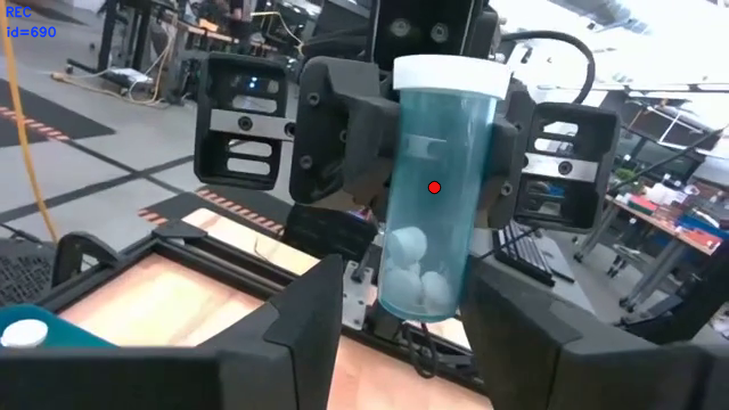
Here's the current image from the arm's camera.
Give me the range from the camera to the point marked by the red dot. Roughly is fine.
Its depth is about 3 inches.

